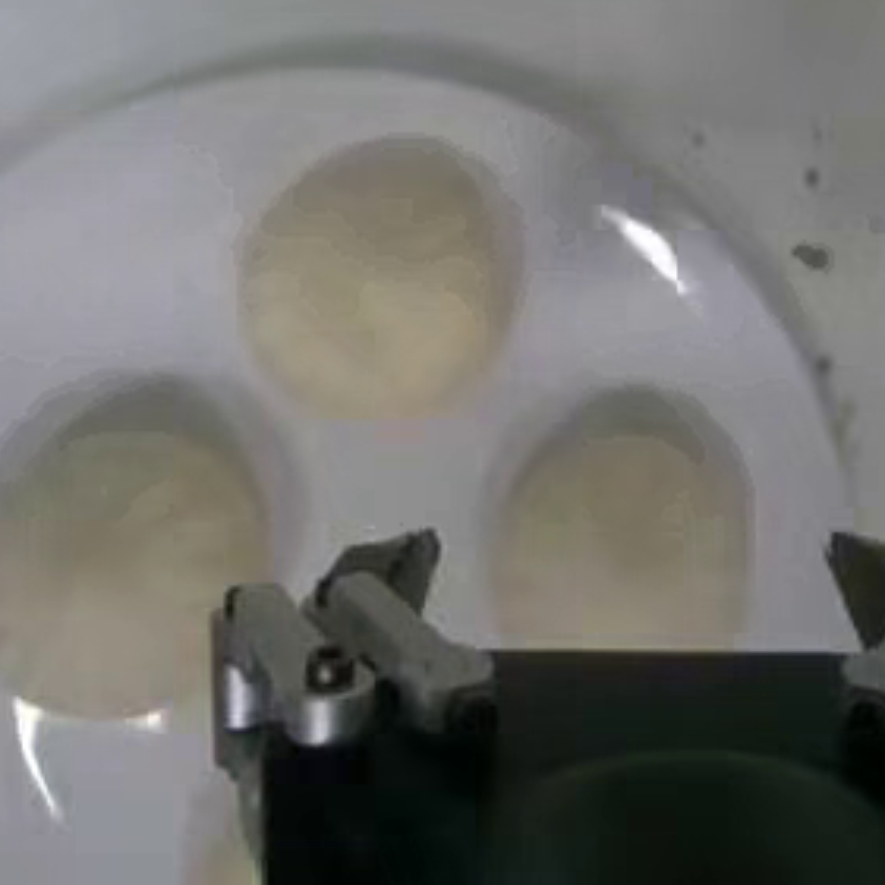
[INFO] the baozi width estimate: 9cm
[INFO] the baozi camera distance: 33cm
